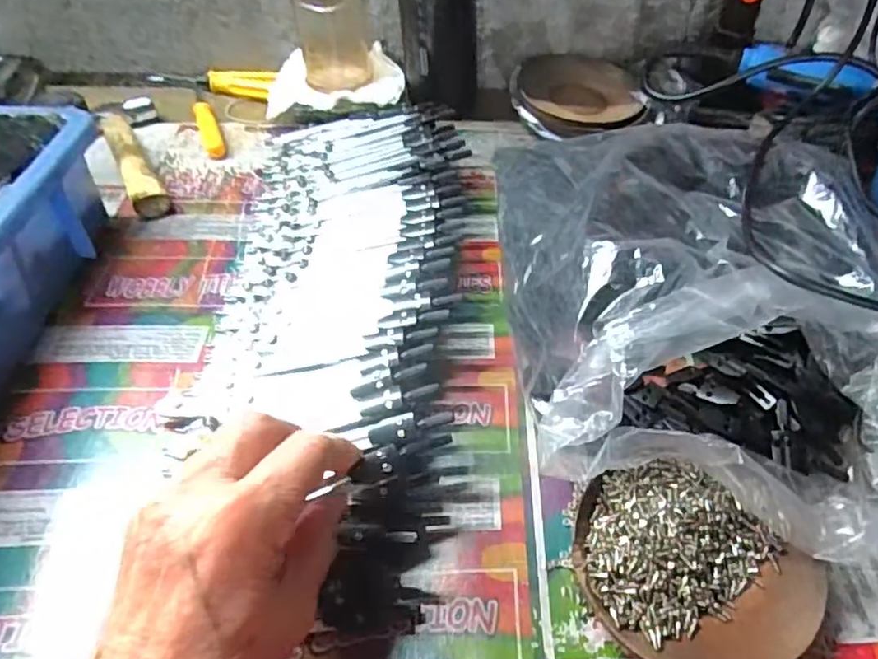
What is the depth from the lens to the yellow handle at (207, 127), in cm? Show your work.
Opposite edges: (201, 101), (218, 160)
Real size parallel to the image plane ≈ 5.1 cm
Size in pixels = √((218 - 201)² + (160 - 101)²) = 61 px
Focal length ≈ 620 px
Distance = focal length · real size / size in pixels = 620 · 5.1 / 61 = 51.8 cm
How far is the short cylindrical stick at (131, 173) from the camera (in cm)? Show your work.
Opposite edges: (103, 115), (160, 218)
Real size parallel to the image plane ≈ 9.2 cm
Size in pixels = √((160 - 103)² + (218 - 115)²) = 118 px
Distance = focal length · real size / size in pixels = 620 · 9.2 / 118 = 48.3 cm
